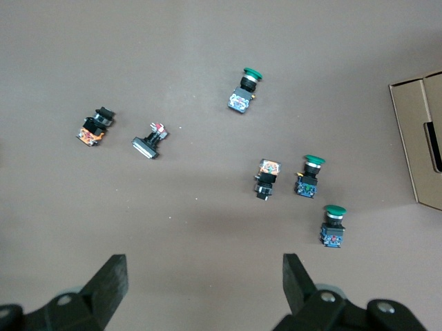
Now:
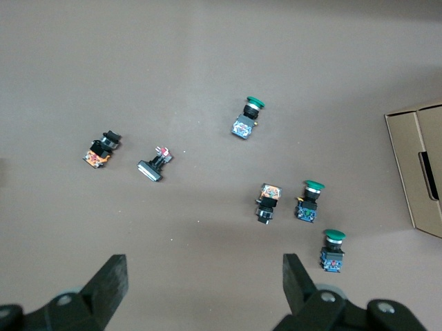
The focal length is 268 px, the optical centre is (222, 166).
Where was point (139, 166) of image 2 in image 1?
[134, 143]
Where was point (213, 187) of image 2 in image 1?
[210, 164]
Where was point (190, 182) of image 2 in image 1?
[187, 159]
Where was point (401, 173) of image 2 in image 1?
[405, 146]
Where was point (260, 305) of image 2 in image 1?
[259, 280]
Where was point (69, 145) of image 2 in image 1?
[62, 123]
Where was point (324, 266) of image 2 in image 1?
[325, 242]
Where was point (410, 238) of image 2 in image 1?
[412, 213]
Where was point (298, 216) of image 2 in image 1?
[298, 192]
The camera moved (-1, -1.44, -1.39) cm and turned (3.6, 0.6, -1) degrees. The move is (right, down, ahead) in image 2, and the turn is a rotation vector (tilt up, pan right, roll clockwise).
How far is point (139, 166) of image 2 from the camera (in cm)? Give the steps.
In image 1: (134, 143)
Lens distortion: small
Without the rotation = (134, 143) rotated by (-3.6, -0.6, 1) degrees = (131, 158)
Disparity in x = 131 - 139 = -8 px, too small to triangulate
Depth by eye ≈ 51.5 cm
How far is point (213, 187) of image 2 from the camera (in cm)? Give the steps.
In image 1: (210, 164)
Lens distortion: small
Without the rotation = (210, 164) rotated by (-3.6, -0.6, 1) degrees = (207, 181)
Disparity in x = 207 - 213 = -6 px, too small to triangulate
Depth by eye ≈ 54.5 cm
